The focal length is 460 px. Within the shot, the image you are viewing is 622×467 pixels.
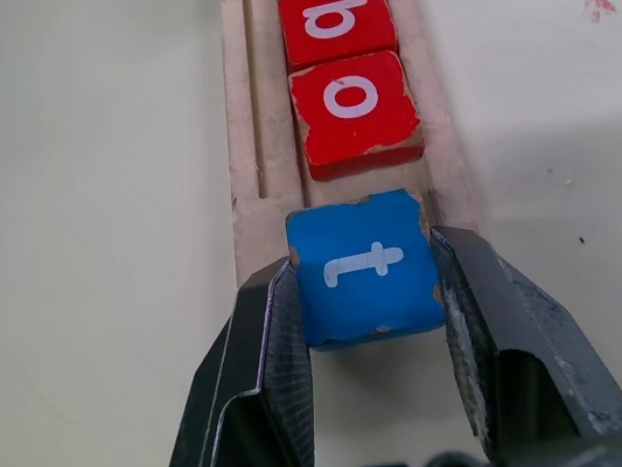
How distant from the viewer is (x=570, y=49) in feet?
0.42

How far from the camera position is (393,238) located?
0.314 feet

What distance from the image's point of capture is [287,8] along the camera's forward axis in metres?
0.13

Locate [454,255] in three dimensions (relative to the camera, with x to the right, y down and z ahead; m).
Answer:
(0.026, 0.004, 0.083)

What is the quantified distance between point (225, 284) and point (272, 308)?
3.7cm

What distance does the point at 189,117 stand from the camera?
125mm

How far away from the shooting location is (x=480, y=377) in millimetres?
64

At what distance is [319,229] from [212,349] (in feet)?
0.12

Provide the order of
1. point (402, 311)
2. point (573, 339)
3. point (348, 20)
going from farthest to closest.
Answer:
point (348, 20) > point (402, 311) > point (573, 339)

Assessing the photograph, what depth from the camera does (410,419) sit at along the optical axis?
9.5 cm

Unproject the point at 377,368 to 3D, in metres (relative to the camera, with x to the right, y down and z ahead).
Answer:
(0.015, 0.031, 0.103)

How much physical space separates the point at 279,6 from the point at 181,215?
65mm

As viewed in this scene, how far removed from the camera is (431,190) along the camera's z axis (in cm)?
11.3

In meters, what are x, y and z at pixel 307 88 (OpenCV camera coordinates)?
(-0.001, -0.037, 0.117)

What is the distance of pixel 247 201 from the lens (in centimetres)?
11.4

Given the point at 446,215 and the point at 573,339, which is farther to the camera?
the point at 446,215

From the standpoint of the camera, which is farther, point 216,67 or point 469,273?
point 216,67

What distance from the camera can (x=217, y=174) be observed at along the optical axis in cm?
12.0

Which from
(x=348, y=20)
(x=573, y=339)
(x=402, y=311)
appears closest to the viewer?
(x=573, y=339)

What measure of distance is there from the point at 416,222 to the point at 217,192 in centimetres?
5.1

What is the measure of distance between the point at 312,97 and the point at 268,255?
0.04 m

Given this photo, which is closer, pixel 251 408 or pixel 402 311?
pixel 251 408

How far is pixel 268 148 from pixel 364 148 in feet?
0.08
